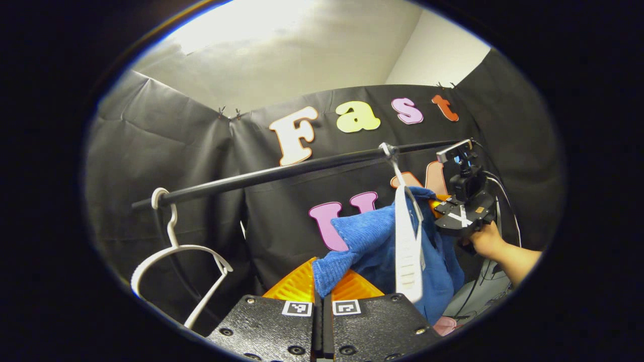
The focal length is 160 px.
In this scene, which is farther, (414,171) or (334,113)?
(334,113)

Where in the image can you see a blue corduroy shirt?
(374, 241)

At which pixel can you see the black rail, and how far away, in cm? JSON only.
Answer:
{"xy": [282, 173], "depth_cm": 18.8}

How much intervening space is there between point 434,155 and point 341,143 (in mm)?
498

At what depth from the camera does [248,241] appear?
0.632 m

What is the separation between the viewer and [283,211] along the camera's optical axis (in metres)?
0.690

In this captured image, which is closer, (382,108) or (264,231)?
(264,231)

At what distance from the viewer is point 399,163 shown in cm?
68.6

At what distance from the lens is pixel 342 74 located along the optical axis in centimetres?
158.5

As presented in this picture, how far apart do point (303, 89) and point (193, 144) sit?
170.9 centimetres

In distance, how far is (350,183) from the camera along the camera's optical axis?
27.49 inches

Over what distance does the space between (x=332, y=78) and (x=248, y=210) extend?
196.1cm

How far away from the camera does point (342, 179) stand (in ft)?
2.305

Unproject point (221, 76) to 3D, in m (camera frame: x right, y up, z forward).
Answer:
(-1.023, 1.237, 1.046)

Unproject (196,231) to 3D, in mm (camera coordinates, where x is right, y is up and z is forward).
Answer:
(-394, -177, 377)

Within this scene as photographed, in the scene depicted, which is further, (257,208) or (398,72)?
(398,72)

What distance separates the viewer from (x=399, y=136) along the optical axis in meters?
0.729

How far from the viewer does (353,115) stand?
76.1 cm

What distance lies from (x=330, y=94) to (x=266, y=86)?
1169 millimetres
